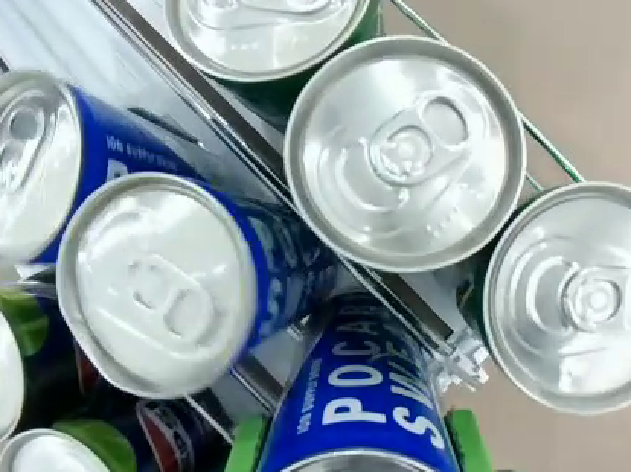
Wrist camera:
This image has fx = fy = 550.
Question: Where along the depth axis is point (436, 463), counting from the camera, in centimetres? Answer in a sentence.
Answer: I'd estimate 9.8 centimeters.

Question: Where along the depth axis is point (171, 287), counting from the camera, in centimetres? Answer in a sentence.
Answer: I'd estimate 11.3 centimeters.

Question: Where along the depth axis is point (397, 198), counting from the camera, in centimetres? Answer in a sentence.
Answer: I'd estimate 11.6 centimeters.

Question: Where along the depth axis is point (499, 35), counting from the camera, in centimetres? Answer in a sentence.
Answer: I'd estimate 24.8 centimeters.

